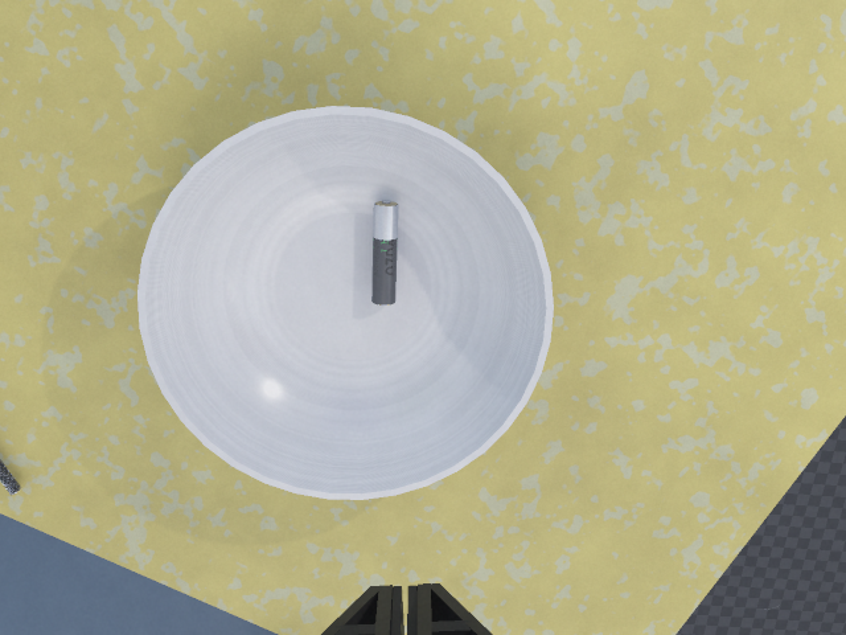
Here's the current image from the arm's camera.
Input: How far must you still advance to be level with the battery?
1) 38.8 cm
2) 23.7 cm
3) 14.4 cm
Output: 2) 23.7 cm
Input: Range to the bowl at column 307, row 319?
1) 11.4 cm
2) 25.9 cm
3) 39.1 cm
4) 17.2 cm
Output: 3) 39.1 cm
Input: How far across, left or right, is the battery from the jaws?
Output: left by 1.2 cm
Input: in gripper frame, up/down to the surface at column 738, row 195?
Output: up by 1.4 cm
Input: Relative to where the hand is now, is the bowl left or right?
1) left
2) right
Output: 1) left
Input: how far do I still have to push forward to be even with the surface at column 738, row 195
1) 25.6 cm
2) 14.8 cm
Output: 1) 25.6 cm
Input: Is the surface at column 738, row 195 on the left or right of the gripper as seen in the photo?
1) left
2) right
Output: 2) right
